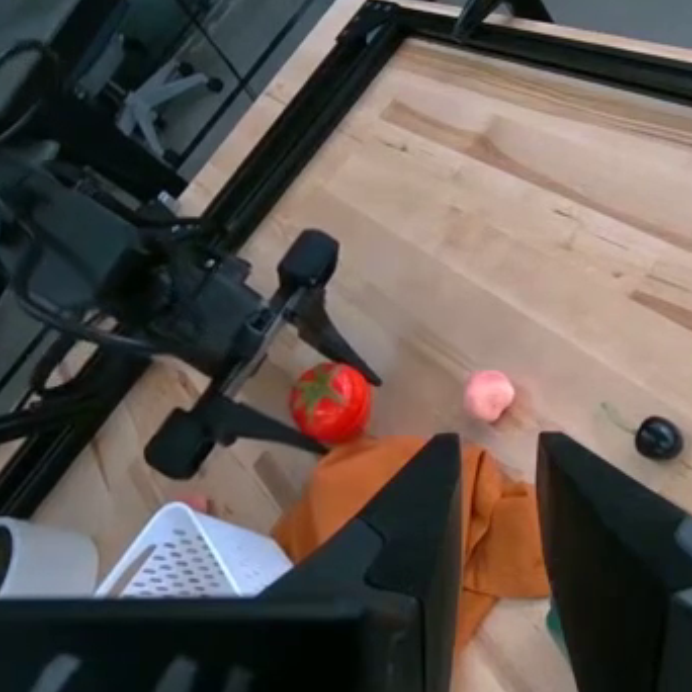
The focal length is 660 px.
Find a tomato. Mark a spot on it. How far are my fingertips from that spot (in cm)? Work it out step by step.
Where the fingertips would meet: at (507, 457), depth ≈ 10.9 cm
Tomato: at (330, 389), depth ≈ 43.4 cm
Ahead = object depth − fingertip depth = 43.4 − 10.9 = 32.5 cm
Right of the fingertips ≈ -8.5 cm
Down from the fingertips ≈ 1.0 cm
Straight-line distance = √(ahead² + right² + down²) = √(32.5² + (-8.5)² + 1.0²) = 33.6 cm
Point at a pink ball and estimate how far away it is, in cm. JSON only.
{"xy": [492, 393], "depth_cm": 41.7}
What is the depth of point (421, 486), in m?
0.083
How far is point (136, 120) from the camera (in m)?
2.870
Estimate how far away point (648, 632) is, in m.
0.062
